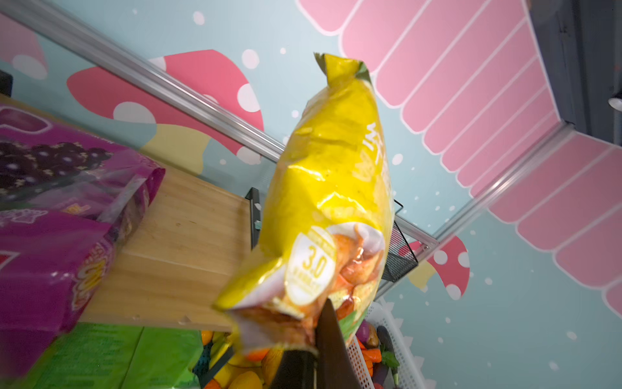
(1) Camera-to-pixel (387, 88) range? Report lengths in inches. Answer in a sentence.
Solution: The distance between the lens and pixel (387, 88) is 18.6 inches.
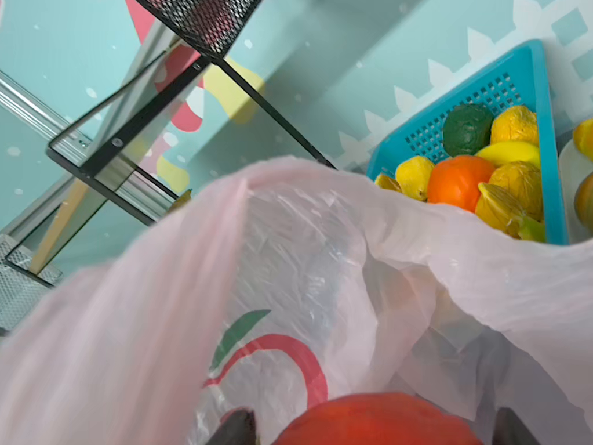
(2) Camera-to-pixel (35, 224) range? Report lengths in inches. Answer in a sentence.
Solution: The distance between the lens and pixel (35, 224) is 30.1 inches.
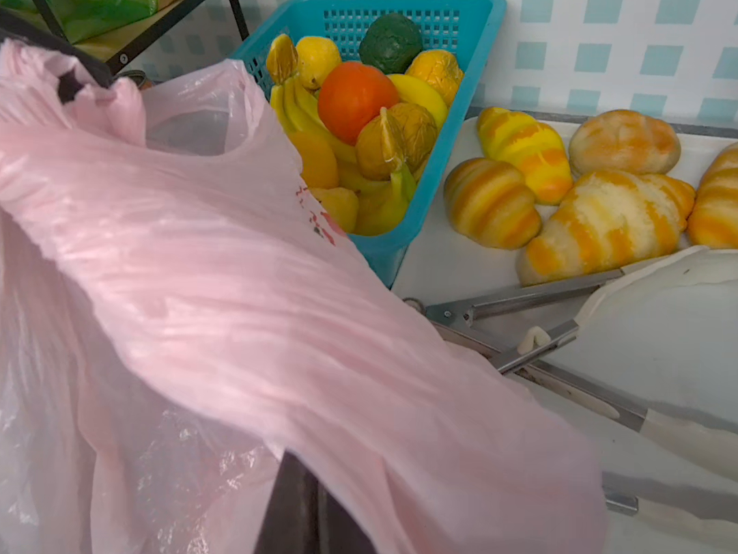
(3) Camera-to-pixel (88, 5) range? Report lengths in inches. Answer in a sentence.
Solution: The distance between the lens and pixel (88, 5) is 13.1 inches.
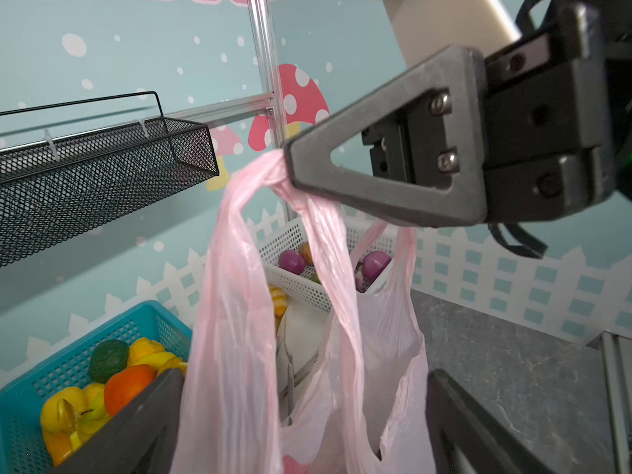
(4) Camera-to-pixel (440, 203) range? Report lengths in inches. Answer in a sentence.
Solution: The distance between the lens and pixel (440, 203) is 4.3 inches.
